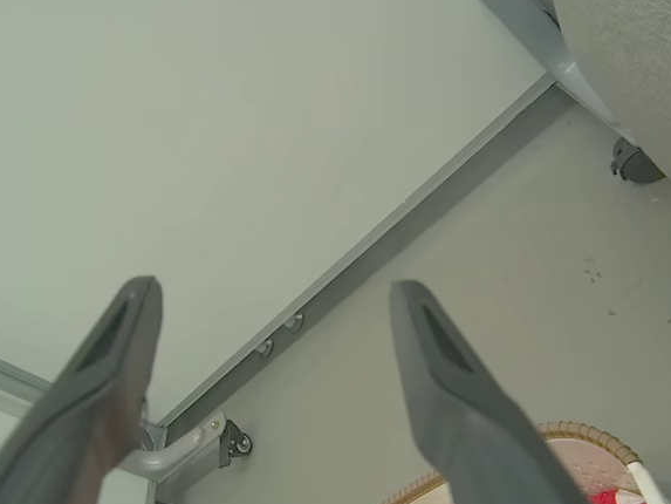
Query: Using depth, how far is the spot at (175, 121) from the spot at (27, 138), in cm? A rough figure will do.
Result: Roughly 21 cm in a straight line.
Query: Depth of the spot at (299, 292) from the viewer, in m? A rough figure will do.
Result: Around 0.96 m.
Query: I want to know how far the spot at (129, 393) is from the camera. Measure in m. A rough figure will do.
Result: 0.09 m or so.
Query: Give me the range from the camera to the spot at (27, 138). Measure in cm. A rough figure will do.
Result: Depth: 73 cm.
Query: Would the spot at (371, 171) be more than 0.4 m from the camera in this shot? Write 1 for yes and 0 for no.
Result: 1
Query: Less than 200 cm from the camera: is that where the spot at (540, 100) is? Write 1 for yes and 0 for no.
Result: 1
